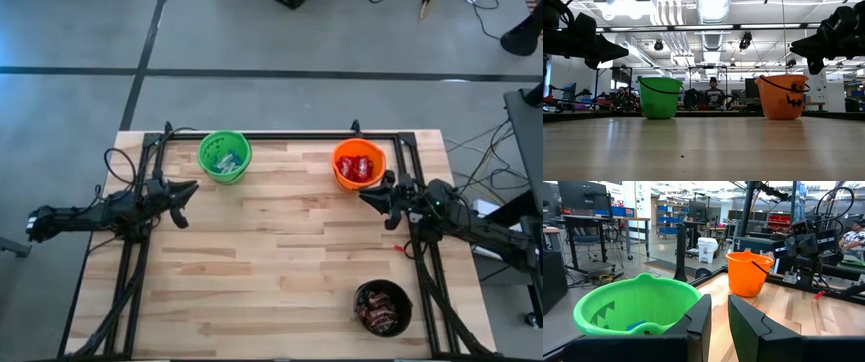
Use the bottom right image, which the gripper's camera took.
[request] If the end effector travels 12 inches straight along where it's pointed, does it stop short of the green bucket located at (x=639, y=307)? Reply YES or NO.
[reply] NO.
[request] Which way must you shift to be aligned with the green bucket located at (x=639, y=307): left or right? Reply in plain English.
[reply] From the hand's current position, the green bucket located at (x=639, y=307) is to the left.
